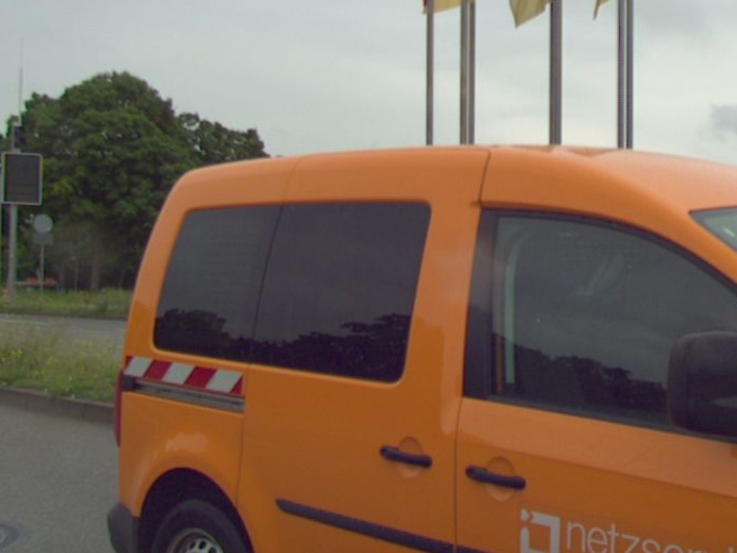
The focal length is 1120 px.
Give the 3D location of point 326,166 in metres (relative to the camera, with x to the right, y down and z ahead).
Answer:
(-0.14, -0.39, 4.14)

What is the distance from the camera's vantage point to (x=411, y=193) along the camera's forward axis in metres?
4.01

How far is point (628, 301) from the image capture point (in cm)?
441

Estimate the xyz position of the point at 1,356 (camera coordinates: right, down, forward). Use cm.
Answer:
(-395, 84, 1265)

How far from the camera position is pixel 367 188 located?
3996 mm

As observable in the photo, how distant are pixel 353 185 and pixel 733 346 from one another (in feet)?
4.62

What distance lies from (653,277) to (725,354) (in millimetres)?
580

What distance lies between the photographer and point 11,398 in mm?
10692

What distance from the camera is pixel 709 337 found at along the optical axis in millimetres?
3717

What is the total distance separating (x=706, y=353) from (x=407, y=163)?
4.93 feet

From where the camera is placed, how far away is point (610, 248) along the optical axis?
4524 millimetres

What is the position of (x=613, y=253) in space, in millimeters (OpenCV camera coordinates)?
(1001, -90, 4472)

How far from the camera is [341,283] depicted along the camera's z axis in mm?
3489

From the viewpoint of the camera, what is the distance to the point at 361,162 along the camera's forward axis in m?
4.33

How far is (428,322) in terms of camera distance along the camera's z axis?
181 inches
